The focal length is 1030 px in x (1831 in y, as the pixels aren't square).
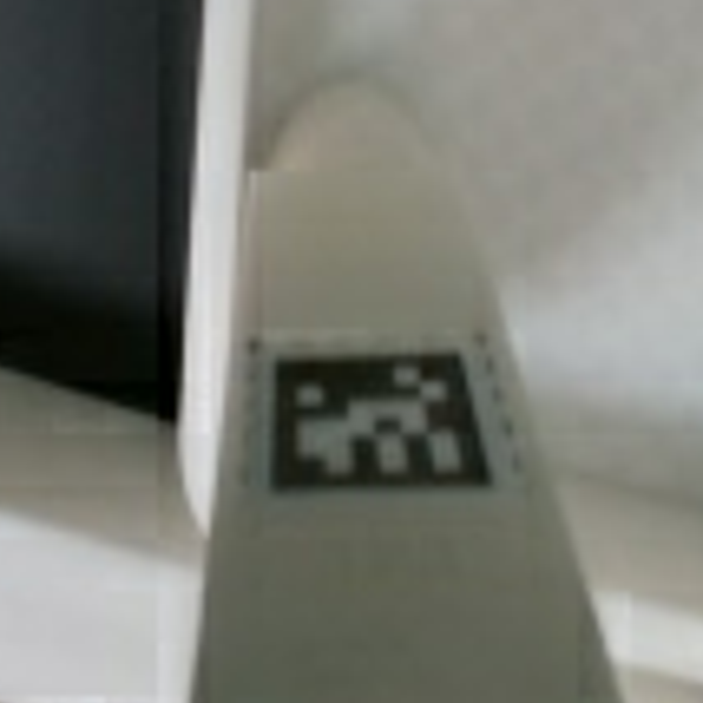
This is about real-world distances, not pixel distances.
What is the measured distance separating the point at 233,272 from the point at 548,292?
61 mm

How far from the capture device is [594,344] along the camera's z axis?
0.607 feet

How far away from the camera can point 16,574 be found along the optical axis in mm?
165

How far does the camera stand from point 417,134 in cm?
17.4

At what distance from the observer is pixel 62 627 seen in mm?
167

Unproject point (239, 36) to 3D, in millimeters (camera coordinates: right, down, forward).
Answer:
(-16, -25, 146)

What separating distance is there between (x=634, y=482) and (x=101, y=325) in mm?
97

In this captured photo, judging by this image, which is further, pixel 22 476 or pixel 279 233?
pixel 22 476

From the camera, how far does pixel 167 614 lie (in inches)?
6.56

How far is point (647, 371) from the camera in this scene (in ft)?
0.611

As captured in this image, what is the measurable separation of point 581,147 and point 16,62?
0.313ft

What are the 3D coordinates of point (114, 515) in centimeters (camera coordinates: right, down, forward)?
(-3.8, 1.5, 16.8)

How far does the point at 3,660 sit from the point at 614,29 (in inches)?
4.57

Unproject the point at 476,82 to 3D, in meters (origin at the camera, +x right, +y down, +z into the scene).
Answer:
(0.021, -0.025, 0.175)

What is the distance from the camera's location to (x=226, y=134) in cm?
14.8

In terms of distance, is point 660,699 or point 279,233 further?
point 660,699

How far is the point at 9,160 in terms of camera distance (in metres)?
0.175

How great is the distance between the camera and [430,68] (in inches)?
6.86

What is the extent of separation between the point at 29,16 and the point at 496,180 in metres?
0.080

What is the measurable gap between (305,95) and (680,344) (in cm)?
7.1
